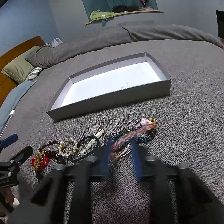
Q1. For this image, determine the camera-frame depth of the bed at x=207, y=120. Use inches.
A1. In camera coordinates, the bed at x=207, y=120 has a depth of 4.6 inches.

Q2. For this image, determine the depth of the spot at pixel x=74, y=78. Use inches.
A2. In camera coordinates, the spot at pixel x=74, y=78 has a depth of 14.4 inches.

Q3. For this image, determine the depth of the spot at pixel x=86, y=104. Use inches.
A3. In camera coordinates, the spot at pixel x=86, y=104 has a depth of 8.3 inches.

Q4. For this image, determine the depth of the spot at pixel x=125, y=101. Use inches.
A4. In camera coordinates, the spot at pixel x=125, y=101 has a depth of 8.0 inches.

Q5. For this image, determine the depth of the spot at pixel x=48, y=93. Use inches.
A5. In camera coordinates, the spot at pixel x=48, y=93 has a depth of 16.2 inches.

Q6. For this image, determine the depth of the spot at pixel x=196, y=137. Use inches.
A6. In camera coordinates, the spot at pixel x=196, y=137 has a depth of 4.3 inches.

